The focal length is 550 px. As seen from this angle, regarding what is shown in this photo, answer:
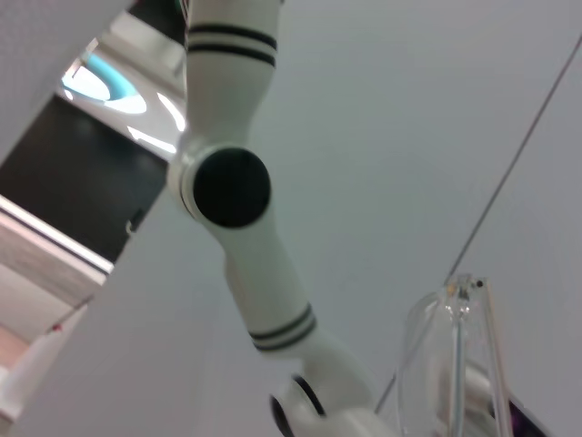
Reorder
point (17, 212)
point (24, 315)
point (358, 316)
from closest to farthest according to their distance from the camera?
point (358, 316) < point (24, 315) < point (17, 212)

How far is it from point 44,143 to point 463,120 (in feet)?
12.282

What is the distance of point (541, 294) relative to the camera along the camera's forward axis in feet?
2.324

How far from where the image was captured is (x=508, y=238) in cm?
71.6

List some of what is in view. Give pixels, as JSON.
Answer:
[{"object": "glasses", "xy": [452, 365]}]

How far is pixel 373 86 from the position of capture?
745 millimetres

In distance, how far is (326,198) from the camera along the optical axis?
72.5 centimetres

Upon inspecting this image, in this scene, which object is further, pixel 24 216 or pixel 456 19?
pixel 24 216

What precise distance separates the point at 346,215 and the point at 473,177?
0.172 meters

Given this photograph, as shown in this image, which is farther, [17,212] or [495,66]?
[17,212]

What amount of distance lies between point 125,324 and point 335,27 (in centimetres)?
48.6

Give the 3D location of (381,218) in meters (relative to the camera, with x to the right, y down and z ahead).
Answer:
(0.110, -0.002, 0.721)

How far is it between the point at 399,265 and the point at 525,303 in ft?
0.540

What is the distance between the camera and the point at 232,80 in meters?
0.398

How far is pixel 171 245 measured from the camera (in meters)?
0.729

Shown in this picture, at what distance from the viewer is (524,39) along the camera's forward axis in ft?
2.466

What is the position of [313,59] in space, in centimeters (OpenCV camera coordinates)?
(2.2, -21.8, 75.3)

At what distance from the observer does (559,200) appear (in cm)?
72.3
